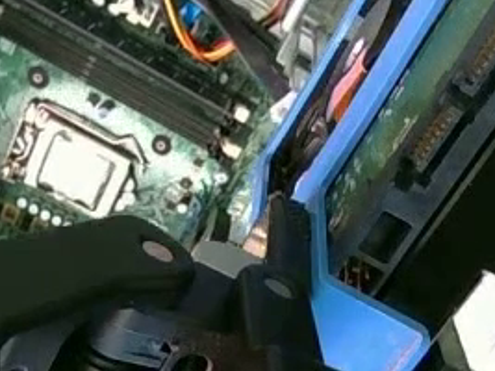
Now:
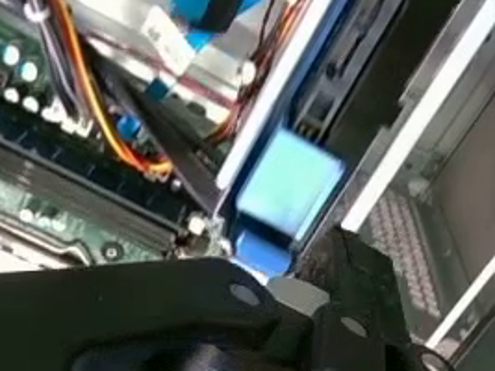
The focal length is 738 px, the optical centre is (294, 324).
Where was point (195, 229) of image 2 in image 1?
[240, 117]
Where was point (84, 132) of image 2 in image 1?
[147, 23]
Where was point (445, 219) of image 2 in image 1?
hidden
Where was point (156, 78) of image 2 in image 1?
out of view
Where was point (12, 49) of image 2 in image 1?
out of view
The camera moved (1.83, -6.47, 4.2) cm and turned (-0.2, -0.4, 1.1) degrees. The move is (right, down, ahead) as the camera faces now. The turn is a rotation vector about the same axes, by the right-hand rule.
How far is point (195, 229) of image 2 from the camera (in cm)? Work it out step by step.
Same point in image 1: (240, 117)
Lens distortion: small
Without the rotation = (240, 117) rotated by (0.2, 0.4, -1.1) degrees = (241, 115)
Disparity in y = 115 − 229 = -114 px
Pixels from centre = 115 − 324 = -209 px
Depth = (focal length × move down − pixels from centre × move ahead) ÷ disparity = (738 × (-6.47) − (-209) × 4.2) ÷ (-114) = (-4774.86 − (-877.8)) ÷ (-114) = -3897.06 ÷ (-114) = 34.2 cm
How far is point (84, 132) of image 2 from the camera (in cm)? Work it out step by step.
Same point in image 1: (147, 23)
Lens distortion: small
Without the rotation = (147, 23) rotated by (0.2, 0.4, -1.1) degrees = (146, 23)
Disparity in y = 23 − 132 = -109 px
Pixels from centre = 23 − 324 = -301 px
Depth = (focal length × move down − pixels from centre × move ahead) ÷ disparity = (738 × (-6.47) − (-301) × 4.2) ÷ (-109) = (-4774.86 − (-1264.2)) ÷ (-109) = -3510.66 ÷ (-109) = 32.2 cm
